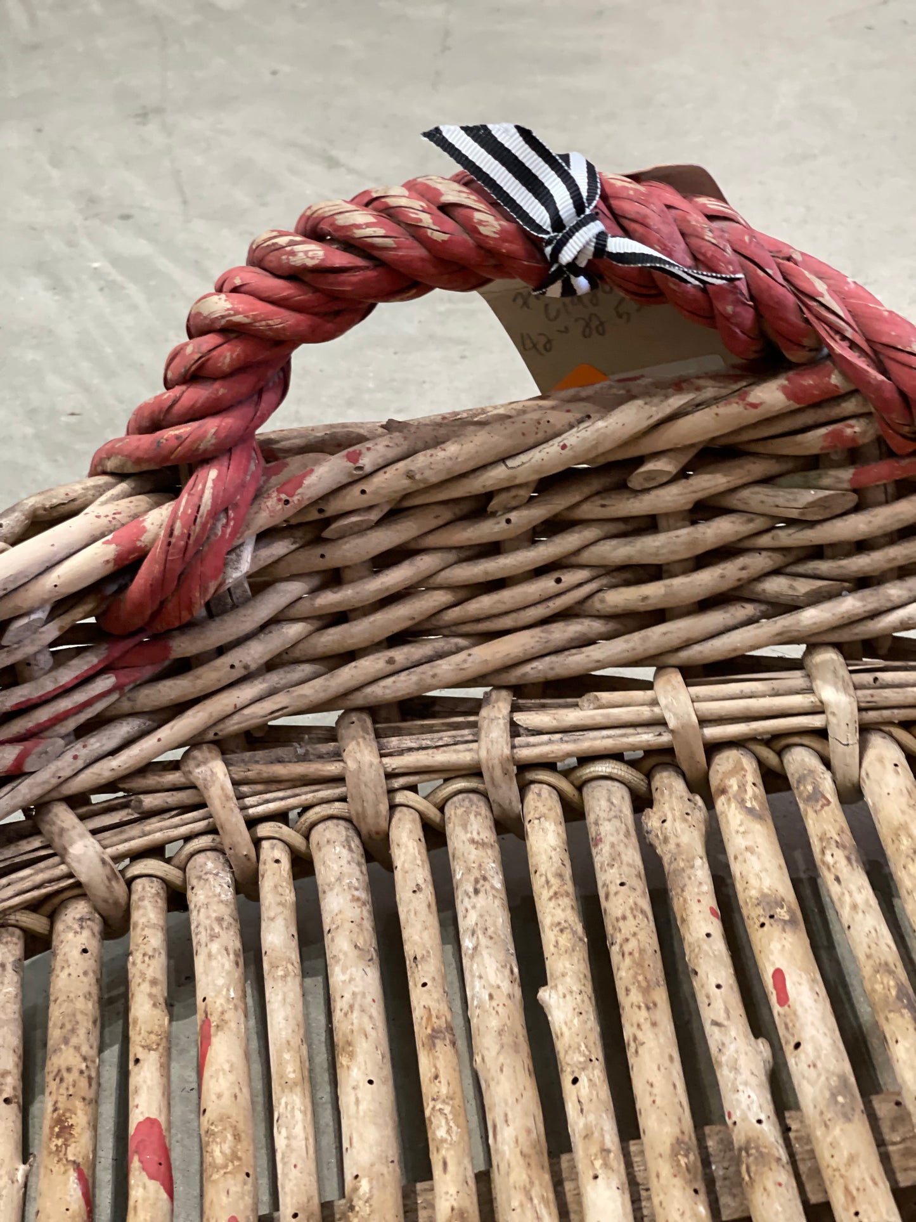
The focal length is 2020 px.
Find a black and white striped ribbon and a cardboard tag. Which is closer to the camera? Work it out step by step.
Black and white striped ribbon: at (552, 204), depth ≈ 60.2 cm
Cardboard tag: at (608, 323), depth ≈ 66.5 cm
Comparison: 60.2 < 66.5
Answer: black and white striped ribbon
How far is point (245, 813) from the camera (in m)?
0.665
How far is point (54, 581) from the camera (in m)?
0.611
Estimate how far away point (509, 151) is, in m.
0.608
